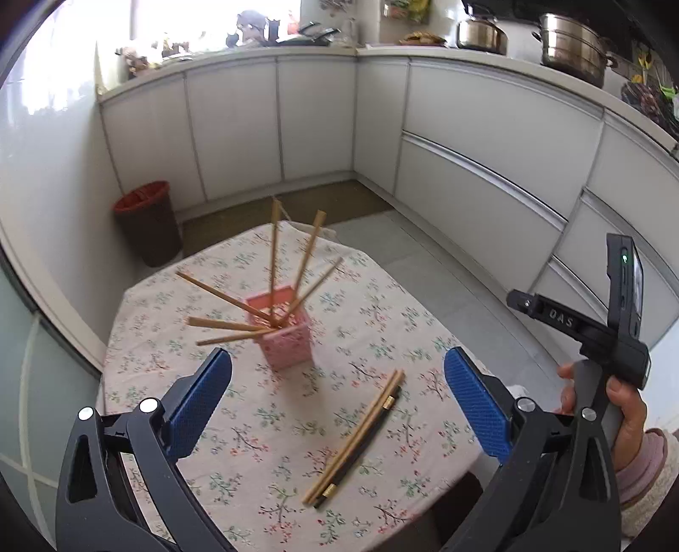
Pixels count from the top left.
Give me the depth of the surface at x=463, y=453.
0.28 meters

How far from the camera would you say the surface at x=495, y=148 is?
0.60 meters

The surface at x=179, y=208 or the surface at x=179, y=344: which one is nearer the camera?
The surface at x=179, y=344

Report the depth value at the surface at x=446, y=400.
0.34 meters

